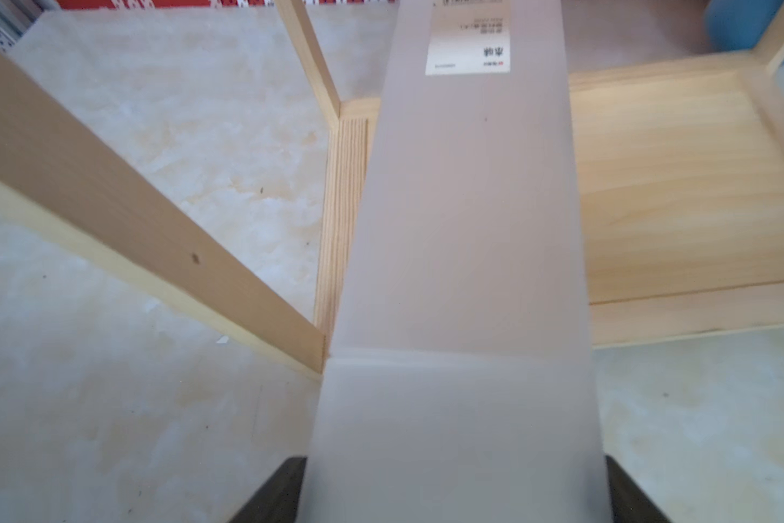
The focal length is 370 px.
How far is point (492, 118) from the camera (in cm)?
13.2
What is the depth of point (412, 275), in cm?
10.8
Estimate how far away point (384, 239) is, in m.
0.115
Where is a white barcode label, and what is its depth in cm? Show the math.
Position in the image: (470, 8)
Endpoints: (431, 30), (509, 27)
Size in pixels = √((509 − 431)² + (30 − 27)²) = 78 px
Actual size ≈ 3.3 cm
Depth = focal length × actual size / size in pixels = 370 × 3.3 / 78 = 15.7 cm
